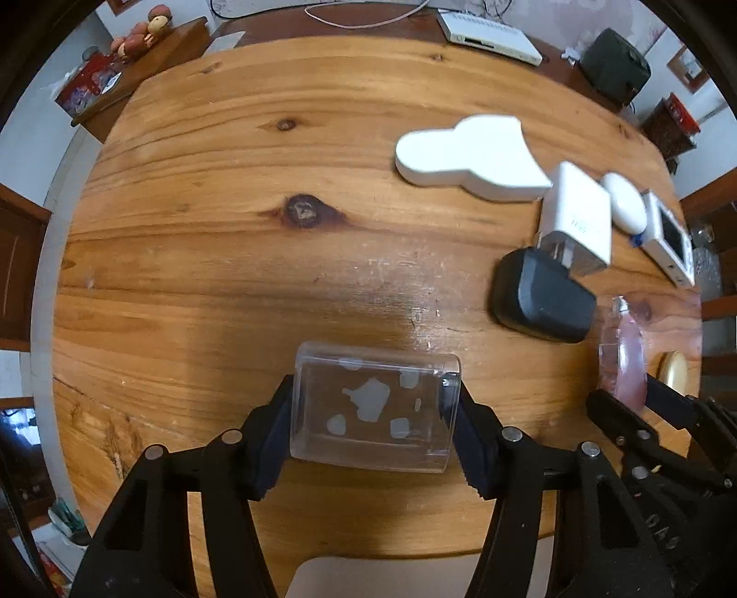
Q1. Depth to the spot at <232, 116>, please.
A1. Around 14.5 centimetres.

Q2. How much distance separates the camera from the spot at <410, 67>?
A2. 15.7 centimetres, roughly.

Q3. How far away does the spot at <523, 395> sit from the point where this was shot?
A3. The camera is 12.8 centimetres from the spot at <523, 395>.

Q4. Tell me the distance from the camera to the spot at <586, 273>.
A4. The spot at <586, 273> sits about 13.3 centimetres away.

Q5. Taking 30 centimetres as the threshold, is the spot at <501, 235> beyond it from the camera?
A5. no

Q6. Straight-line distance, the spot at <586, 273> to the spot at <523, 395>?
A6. About 8.3 centimetres.

